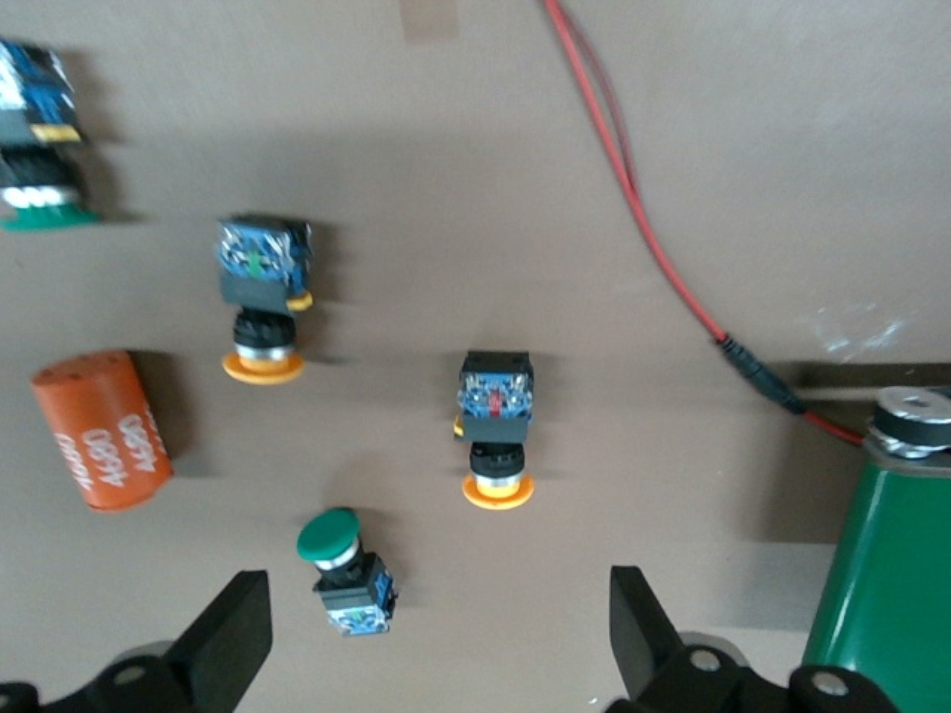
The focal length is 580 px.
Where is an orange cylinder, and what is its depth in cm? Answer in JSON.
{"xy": [91, 394], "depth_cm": 29.4}
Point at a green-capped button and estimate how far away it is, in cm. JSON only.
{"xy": [332, 531], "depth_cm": 33.8}
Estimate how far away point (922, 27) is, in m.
0.224
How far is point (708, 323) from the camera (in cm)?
28.0
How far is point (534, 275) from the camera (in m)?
0.281
